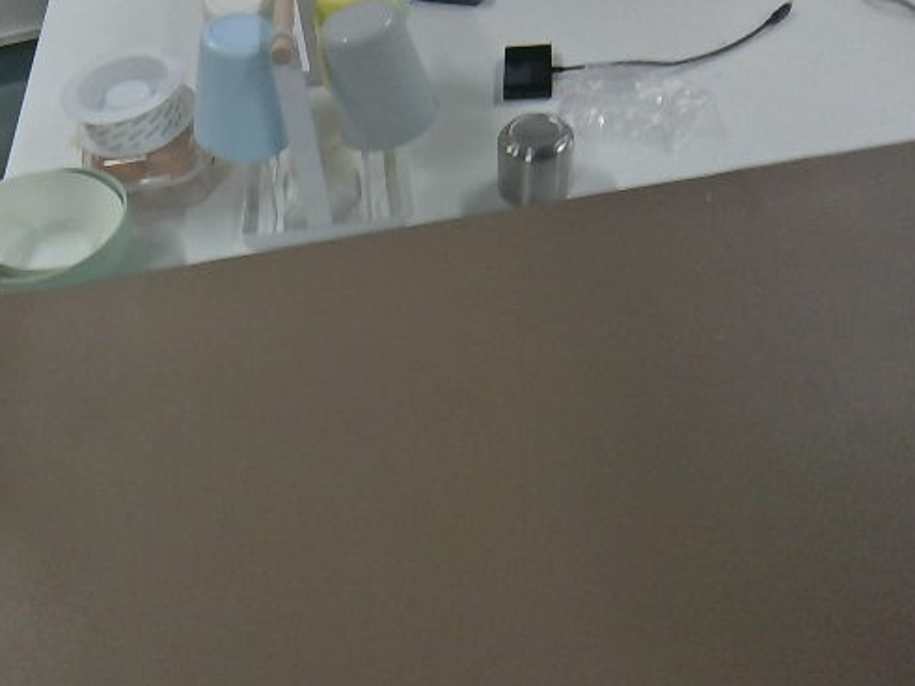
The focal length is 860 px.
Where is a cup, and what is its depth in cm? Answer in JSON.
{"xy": [379, 82], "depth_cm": 57.2}
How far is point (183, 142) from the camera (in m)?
0.706
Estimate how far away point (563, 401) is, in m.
0.437
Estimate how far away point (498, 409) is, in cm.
44.1
